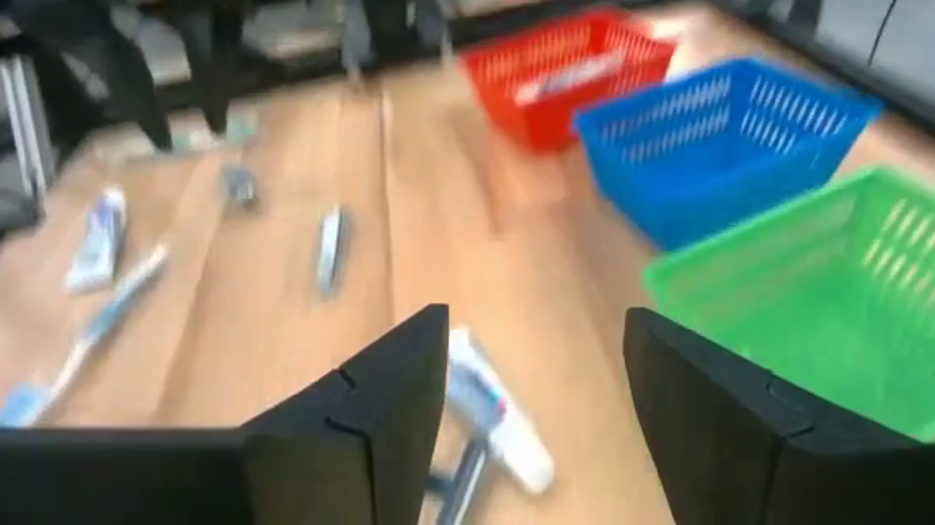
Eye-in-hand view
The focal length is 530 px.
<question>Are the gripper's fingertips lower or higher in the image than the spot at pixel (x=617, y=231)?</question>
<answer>Lower</answer>
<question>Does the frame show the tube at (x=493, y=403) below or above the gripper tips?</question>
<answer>Below</answer>
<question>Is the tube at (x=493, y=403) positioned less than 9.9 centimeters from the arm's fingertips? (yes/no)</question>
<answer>No</answer>
